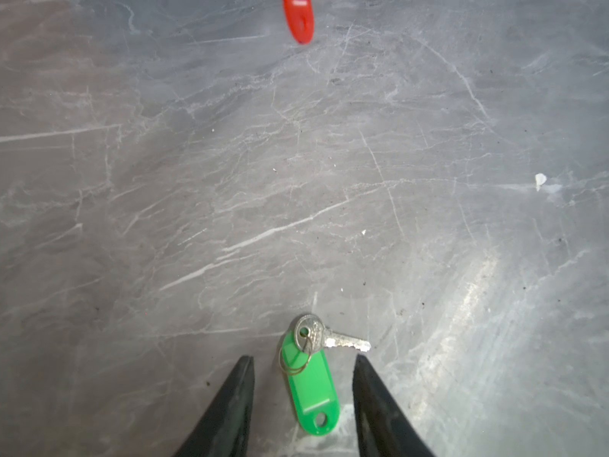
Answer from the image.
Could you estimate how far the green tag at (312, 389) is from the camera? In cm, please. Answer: 13.5cm
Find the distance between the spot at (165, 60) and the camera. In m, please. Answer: 0.195m
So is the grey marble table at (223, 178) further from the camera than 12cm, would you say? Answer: yes
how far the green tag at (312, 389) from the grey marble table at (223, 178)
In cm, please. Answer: 12.8cm
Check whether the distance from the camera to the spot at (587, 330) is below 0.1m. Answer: no
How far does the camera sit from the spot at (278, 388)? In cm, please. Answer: 13.7cm
